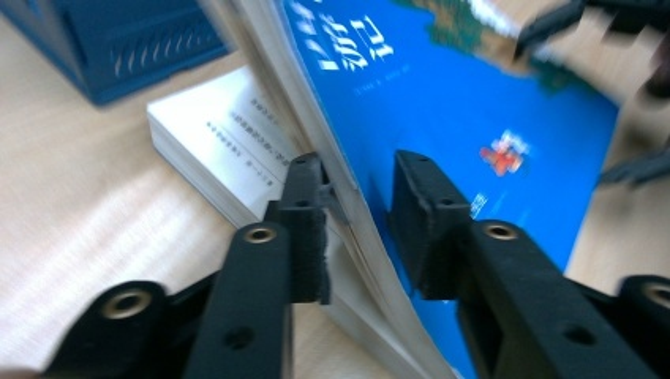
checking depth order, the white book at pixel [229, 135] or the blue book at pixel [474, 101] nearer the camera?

the white book

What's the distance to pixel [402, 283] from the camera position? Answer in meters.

0.099 m

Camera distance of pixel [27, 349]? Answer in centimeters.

11.1 cm

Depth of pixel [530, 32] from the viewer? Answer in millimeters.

216 mm

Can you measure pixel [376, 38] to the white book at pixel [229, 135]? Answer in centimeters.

9.8 cm

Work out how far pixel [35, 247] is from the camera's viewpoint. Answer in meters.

0.127 m

